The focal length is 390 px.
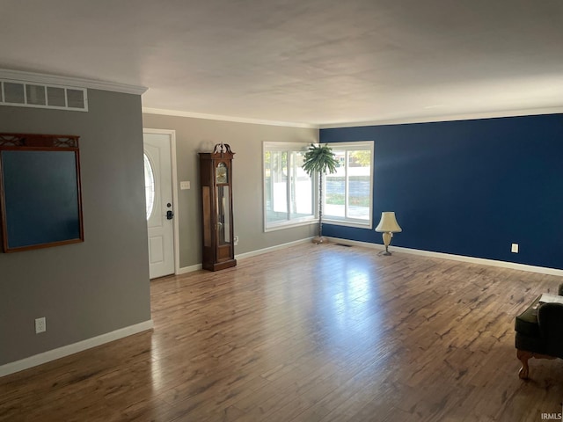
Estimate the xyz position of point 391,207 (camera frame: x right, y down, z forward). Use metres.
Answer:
(2.09, -0.07, 7.45)

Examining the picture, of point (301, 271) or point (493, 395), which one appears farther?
point (301, 271)

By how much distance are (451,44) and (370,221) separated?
5527 mm

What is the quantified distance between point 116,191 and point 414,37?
2905mm

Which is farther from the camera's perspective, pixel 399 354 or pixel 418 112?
pixel 418 112

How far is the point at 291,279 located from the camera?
19.0 ft

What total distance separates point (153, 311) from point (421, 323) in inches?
118

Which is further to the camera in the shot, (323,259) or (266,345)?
(323,259)

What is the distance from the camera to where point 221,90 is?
4.06 metres

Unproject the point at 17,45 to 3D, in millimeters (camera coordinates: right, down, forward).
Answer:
(-1621, -1017, 2414)

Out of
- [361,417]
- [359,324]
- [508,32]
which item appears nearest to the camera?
[508,32]

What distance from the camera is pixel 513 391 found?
293cm

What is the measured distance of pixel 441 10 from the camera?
1.90 meters

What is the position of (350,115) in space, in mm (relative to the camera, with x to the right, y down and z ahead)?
(1125, -1555, 6414)

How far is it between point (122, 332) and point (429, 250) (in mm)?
5278

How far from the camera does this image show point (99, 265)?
3703 mm

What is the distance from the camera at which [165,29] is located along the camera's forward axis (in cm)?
213

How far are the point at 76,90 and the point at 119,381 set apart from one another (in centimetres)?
249

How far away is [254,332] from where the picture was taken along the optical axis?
13.0 ft

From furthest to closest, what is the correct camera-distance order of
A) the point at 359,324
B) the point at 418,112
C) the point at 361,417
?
the point at 418,112, the point at 359,324, the point at 361,417

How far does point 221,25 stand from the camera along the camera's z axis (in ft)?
6.87

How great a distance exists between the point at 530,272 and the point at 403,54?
4824mm

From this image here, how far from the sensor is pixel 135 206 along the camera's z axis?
3.94 metres
